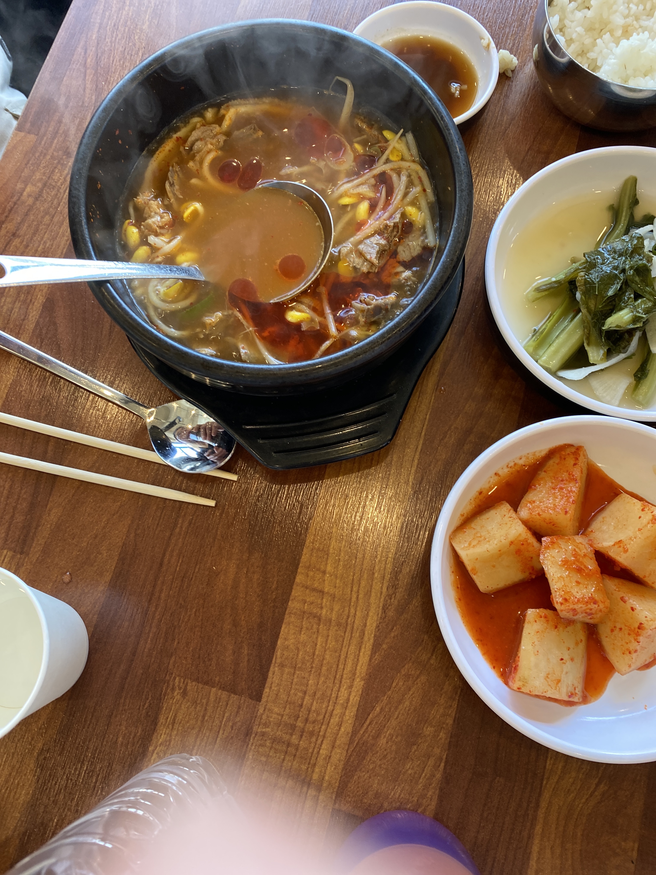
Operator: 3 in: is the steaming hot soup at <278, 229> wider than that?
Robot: yep
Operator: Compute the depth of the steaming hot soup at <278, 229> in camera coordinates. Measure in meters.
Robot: In this image, the depth of the steaming hot soup at <278, 229> is roughly 0.36 m.
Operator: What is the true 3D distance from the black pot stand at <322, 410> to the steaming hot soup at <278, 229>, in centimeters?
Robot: The vector from the black pot stand at <322, 410> to the steaming hot soup at <278, 229> has a length of 11 cm.
